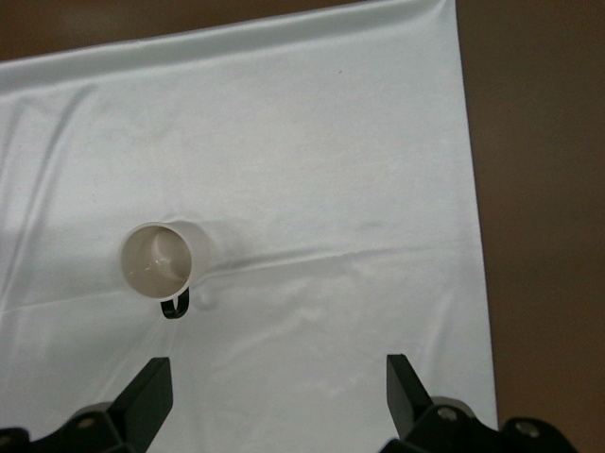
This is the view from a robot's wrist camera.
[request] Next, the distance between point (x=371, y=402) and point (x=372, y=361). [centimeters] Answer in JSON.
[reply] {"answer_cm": 6.1}
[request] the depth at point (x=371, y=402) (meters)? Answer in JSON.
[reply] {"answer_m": 0.526}
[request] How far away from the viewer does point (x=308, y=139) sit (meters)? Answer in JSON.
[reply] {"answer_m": 0.498}
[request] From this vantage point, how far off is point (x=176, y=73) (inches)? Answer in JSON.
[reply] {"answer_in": 19.5}
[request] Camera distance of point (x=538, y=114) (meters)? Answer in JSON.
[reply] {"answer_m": 0.483}
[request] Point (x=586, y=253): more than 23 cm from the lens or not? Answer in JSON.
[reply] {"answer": true}
